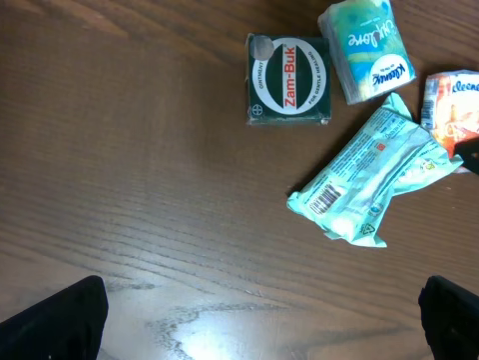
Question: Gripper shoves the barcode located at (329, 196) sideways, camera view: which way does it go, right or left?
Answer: Right.

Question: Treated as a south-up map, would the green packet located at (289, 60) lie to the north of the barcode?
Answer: No.

